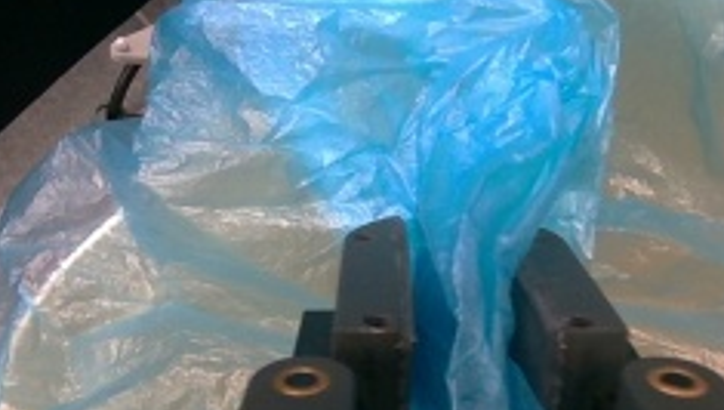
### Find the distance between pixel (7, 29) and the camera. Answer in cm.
Looks like 128.0 cm.

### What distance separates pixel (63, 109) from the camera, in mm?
Pixel (63, 109) sits about 1579 mm away.

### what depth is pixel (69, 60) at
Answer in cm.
Somewhere near 143.3 cm.

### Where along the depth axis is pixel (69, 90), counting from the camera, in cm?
Approximately 157.0 cm.

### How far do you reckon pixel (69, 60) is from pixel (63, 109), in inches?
Roughly 7.3 in in a straight line.

